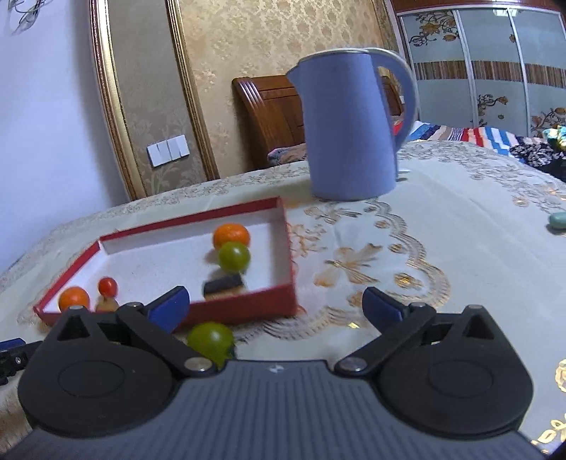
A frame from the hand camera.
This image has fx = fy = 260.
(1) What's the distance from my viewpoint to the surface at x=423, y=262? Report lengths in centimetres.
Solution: Somewhere near 22.2 cm.
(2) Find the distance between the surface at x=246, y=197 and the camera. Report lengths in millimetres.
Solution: It's roughly 498 mm from the lens.
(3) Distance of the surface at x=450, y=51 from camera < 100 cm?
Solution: no
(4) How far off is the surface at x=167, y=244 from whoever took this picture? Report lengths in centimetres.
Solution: Depth: 37.2 cm.
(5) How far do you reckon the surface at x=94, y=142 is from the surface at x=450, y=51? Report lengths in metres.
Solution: Best guess: 3.651 m.
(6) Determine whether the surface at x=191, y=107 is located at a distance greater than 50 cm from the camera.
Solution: yes
